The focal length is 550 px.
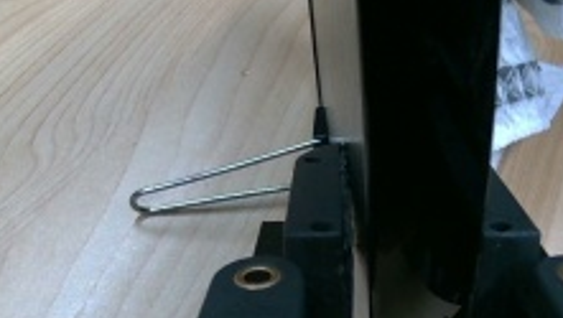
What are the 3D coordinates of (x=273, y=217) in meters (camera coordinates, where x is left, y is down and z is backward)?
(0.002, 0.023, -0.213)

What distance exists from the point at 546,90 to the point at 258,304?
16.9cm

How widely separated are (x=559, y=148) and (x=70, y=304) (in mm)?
216

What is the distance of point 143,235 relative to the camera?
0.674 ft

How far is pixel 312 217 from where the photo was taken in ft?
0.282

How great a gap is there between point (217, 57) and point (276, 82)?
0.101 feet

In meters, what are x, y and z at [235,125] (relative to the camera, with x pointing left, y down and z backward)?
(0.019, -0.014, -0.242)

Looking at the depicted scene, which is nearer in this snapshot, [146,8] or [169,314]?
[169,314]

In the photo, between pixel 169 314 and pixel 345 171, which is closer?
pixel 345 171

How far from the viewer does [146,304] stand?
18.8 cm

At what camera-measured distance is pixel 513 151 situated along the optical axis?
0.245m

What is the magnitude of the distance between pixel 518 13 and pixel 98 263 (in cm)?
17.3

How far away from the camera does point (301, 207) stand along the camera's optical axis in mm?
90

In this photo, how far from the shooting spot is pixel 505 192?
0.090 metres

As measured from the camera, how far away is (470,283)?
0.077m

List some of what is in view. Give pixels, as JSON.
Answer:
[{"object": "thin bent wire stand", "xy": [222, 171]}]

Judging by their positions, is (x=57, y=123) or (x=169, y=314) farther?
(x=57, y=123)

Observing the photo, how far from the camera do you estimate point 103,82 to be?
252mm
